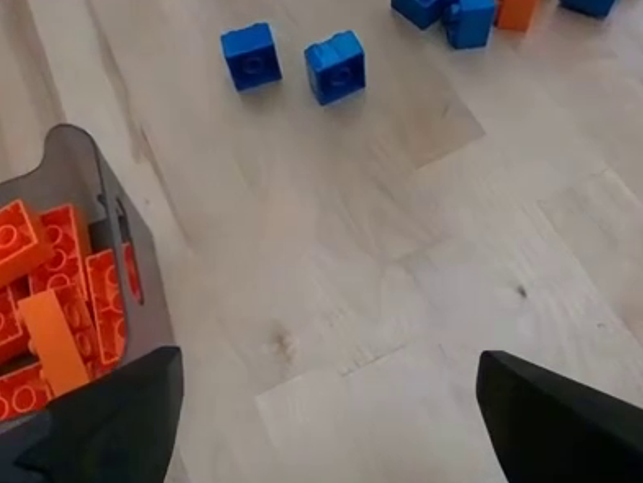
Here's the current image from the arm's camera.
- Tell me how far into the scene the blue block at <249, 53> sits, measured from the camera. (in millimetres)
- roughly 330 millimetres
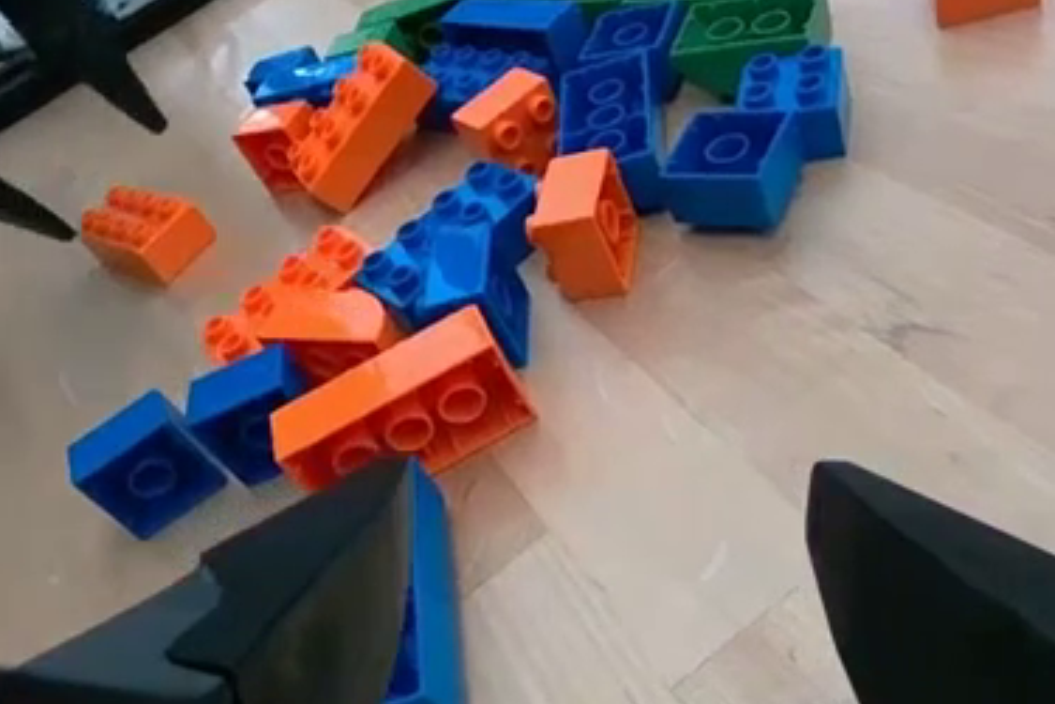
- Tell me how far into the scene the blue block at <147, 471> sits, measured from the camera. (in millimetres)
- roughly 272 millimetres
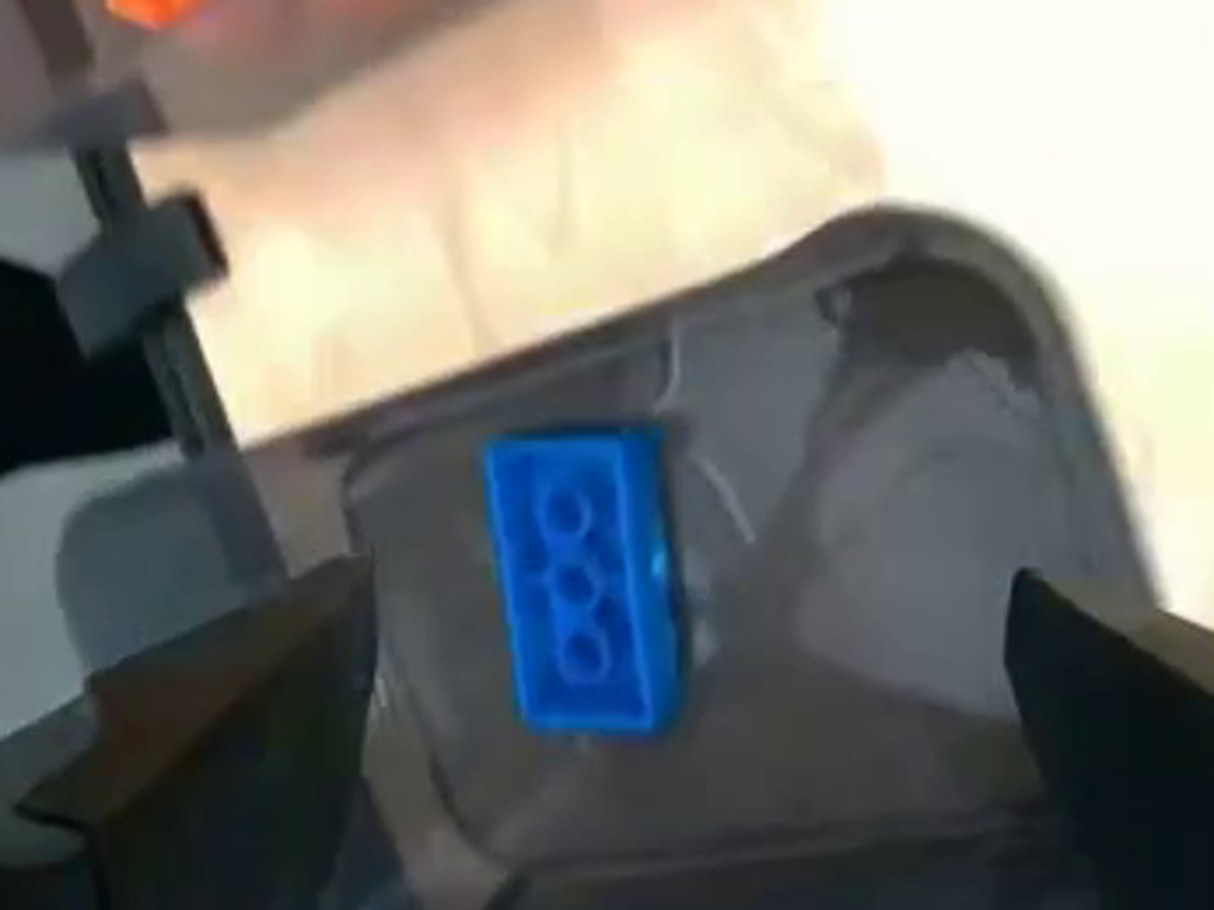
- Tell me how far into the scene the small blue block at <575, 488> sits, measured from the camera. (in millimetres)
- roughly 242 millimetres
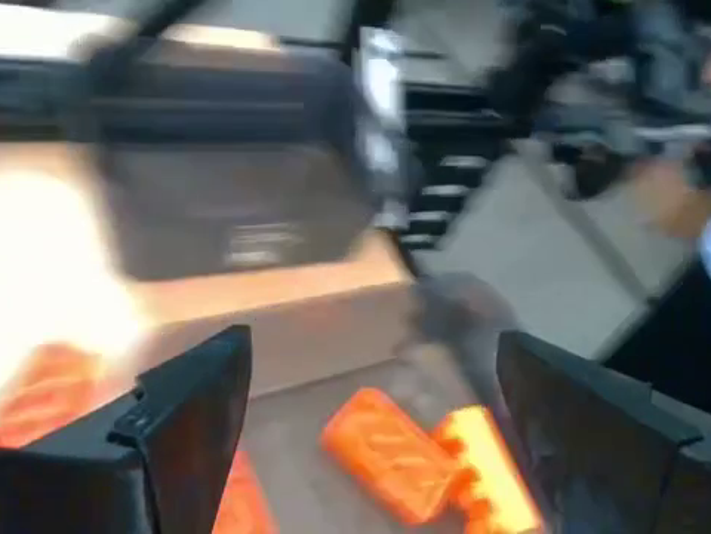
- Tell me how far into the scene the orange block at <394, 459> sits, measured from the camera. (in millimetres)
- roughly 250 millimetres
